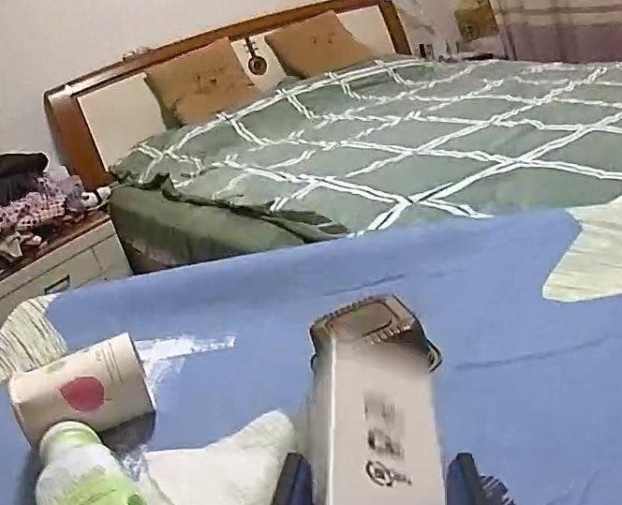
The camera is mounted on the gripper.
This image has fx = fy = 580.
Q1. the point at x=201, y=210 vs the point at x=488, y=73, which is further away
Answer in a sentence.
A1. The point at x=488, y=73 is the more distant one.

Q2. In this image, which is closer: the point at x=302, y=231 or the point at x=392, y=281? Tell me briefly.
A2. The point at x=392, y=281, I think.

Q3. I want to know how far the point at x=488, y=73 is from the point at x=392, y=281. Tell me briefly.
A3. 214 centimetres or so.

